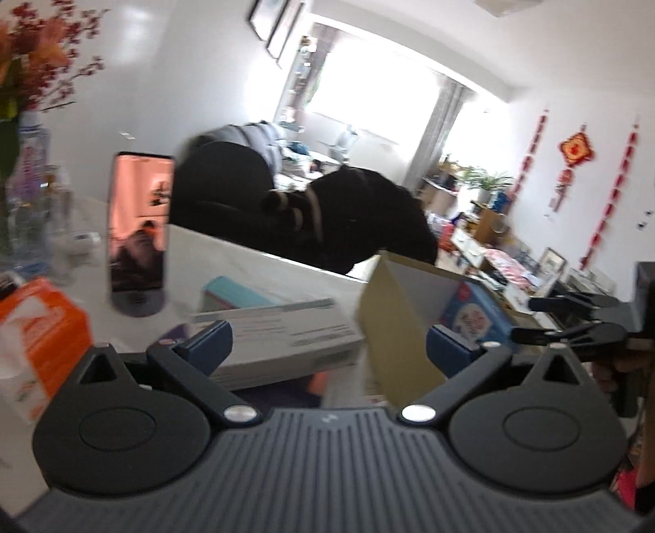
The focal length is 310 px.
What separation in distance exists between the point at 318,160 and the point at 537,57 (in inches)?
112.62

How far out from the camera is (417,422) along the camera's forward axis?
5.4 centimetres

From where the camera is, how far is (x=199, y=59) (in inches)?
36.73

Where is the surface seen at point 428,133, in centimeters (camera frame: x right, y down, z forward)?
(160.2, -192.3, 448.2)

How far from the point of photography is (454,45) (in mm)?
2898

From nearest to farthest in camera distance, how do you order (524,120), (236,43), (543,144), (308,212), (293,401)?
(293,401)
(308,212)
(236,43)
(543,144)
(524,120)

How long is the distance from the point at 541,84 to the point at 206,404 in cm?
417.1

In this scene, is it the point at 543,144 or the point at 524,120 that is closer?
the point at 543,144

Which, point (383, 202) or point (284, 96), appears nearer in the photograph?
point (383, 202)

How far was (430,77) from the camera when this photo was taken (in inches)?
160.24

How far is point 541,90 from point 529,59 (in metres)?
0.65

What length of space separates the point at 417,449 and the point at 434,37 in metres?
4.14

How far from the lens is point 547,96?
259.7 cm

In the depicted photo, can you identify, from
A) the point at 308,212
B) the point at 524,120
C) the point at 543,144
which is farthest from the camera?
the point at 524,120

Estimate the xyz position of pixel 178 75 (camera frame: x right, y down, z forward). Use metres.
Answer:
(-0.525, -0.617, 0.832)

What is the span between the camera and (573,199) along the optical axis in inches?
85.61

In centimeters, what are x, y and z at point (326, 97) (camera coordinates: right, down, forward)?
(-5.5, -239.4, 428.4)

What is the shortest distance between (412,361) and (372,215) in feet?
2.78

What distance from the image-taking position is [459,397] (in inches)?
2.44

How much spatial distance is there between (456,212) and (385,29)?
8.720ft

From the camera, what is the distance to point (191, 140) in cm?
122.7

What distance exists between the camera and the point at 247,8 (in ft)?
3.64

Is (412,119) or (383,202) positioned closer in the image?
(383,202)
